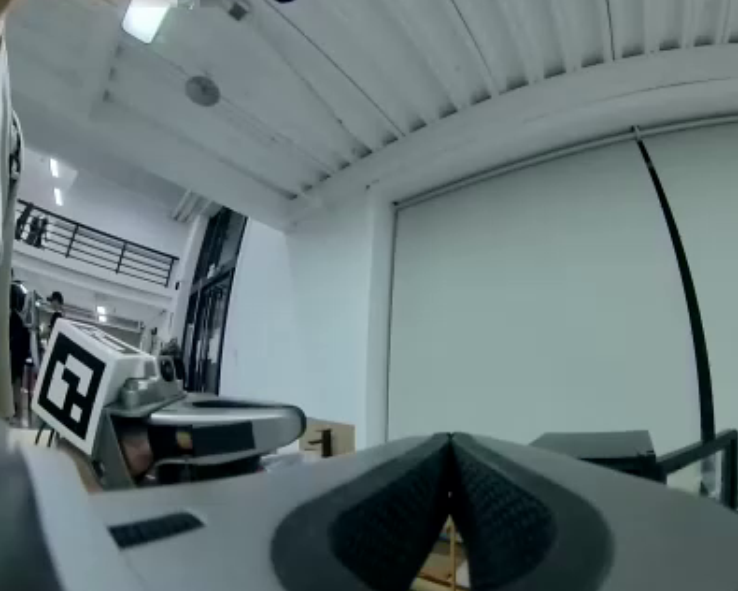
[request] does the spot at pixel <451, 152> sit closer to the lens than the spot at pixel <333, 270> does
Yes or no?
[reply] yes
[request] Depth reading at the spot at pixel <294, 96> in metres?
[reply] 1.74 m
[request] Which is closer to where the photo was taken from, the spot at pixel <402, 419> or the spot at pixel <580, 408>?
[reply] the spot at pixel <580, 408>
[request] Estimate depth: the spot at pixel <245, 101>. Give it in metres.
[reply] 1.80 m
[request] So how far is the spot at pixel <333, 270> from the spot at pixel <245, 101> in metres?
[reply] 1.39 m
[request] Please report the distance between the lens and the spot at pixel <447, 150>. Give it in metres.
[reply] 1.72 m
[request] Distance from the spot at pixel <294, 96> to the spot at pixel <402, 419> in metres?
[reply] 2.25 m
[request] Let me check the distance from the spot at pixel <447, 150> to the spot at pixel <580, 408>. Give it in metres.
[reply] 1.76 m
